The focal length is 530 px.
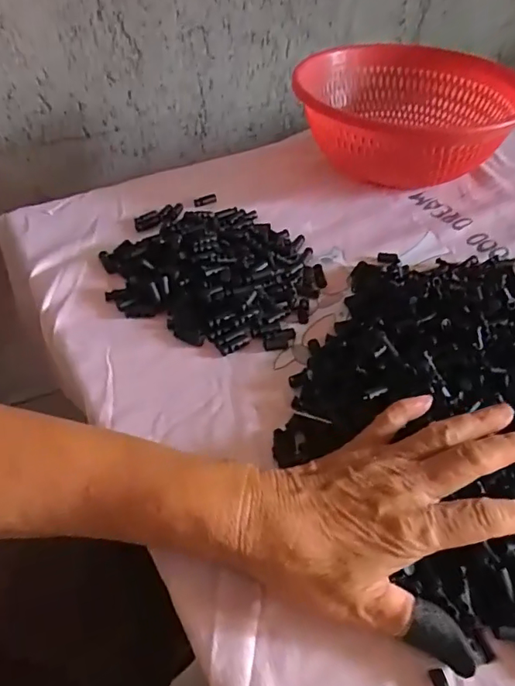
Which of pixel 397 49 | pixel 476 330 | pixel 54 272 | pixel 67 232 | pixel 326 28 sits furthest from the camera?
pixel 326 28

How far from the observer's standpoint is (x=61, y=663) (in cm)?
38.9

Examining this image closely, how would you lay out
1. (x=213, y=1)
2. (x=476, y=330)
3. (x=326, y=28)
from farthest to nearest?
1. (x=326, y=28)
2. (x=213, y=1)
3. (x=476, y=330)

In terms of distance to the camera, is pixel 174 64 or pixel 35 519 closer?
pixel 35 519

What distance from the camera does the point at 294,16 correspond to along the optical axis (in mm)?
839

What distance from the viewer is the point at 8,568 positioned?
0.40 meters

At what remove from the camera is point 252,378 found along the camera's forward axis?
40.1 cm

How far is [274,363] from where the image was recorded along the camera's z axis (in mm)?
412

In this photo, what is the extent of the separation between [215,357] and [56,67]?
0.55 metres

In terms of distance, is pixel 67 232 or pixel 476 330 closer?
pixel 476 330

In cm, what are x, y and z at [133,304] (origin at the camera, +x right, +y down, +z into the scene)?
(-10.4, -3.2, 44.8)

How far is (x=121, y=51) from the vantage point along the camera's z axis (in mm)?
753

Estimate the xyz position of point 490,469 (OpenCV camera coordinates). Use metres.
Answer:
(0.127, 0.069, 0.286)

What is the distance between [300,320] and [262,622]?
0.24m

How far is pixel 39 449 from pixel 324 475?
15.1 cm

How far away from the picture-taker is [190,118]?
0.86 metres

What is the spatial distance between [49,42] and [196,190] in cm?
33.2

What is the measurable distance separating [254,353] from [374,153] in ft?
0.87

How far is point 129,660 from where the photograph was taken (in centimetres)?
40.4

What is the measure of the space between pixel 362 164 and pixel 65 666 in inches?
20.76

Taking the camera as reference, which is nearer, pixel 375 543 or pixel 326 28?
pixel 375 543

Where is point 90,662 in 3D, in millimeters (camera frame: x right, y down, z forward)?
(-125, 240, 396)

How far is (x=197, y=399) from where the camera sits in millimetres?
383
